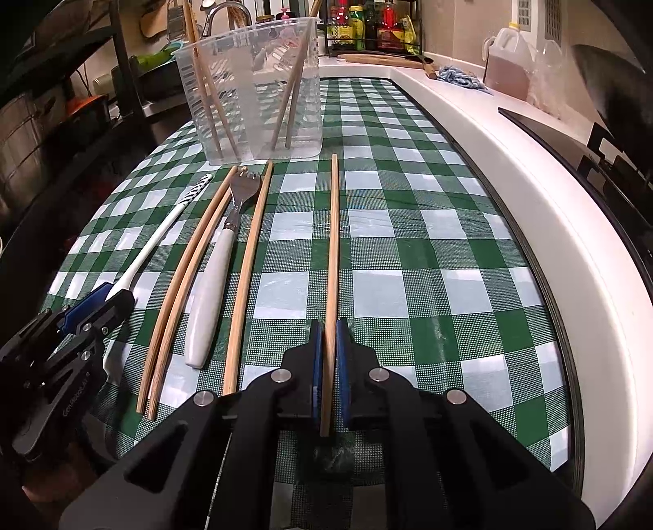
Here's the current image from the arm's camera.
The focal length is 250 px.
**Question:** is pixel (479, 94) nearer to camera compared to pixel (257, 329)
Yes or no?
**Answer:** no

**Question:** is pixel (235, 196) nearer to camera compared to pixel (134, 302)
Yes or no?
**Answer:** no

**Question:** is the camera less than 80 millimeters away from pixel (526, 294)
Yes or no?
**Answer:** no

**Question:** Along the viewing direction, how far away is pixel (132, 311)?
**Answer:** ~140 millimeters

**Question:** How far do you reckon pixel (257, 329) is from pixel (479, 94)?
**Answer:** ~539 millimeters

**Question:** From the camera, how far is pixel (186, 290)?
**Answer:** ~146 millimeters

